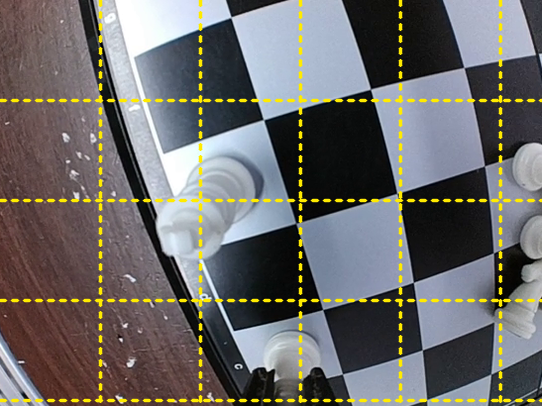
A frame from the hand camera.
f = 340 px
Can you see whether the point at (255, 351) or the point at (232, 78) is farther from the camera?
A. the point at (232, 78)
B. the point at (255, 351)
B. the point at (255, 351)
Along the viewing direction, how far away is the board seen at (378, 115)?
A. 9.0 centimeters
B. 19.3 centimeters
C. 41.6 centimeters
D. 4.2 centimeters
A. 9.0 centimeters
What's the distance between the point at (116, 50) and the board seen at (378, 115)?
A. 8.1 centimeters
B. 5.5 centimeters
A. 8.1 centimeters
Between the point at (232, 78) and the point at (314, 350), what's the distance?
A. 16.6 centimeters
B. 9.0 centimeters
B. 9.0 centimeters
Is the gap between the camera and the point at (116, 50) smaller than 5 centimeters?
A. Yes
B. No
B. No
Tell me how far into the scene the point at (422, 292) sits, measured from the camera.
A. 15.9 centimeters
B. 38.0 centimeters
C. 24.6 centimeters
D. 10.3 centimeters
D. 10.3 centimeters
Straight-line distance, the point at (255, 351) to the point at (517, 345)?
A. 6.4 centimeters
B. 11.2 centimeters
B. 11.2 centimeters
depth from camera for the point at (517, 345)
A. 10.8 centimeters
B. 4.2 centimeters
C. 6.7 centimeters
A. 10.8 centimeters
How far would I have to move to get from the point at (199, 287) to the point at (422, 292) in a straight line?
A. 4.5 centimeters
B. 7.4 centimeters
B. 7.4 centimeters
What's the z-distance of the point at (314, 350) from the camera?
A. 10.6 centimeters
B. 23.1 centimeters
A. 10.6 centimeters
